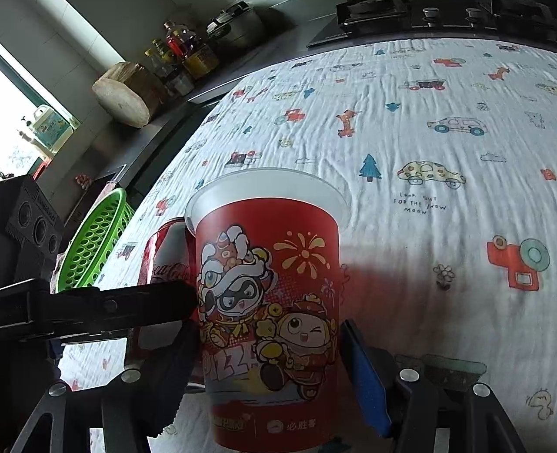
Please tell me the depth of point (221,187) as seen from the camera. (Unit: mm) 112 mm
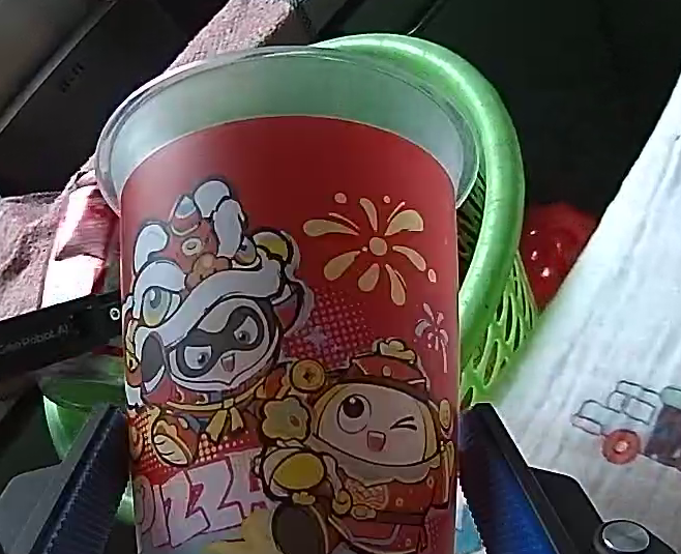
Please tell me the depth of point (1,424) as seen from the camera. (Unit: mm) 433 mm
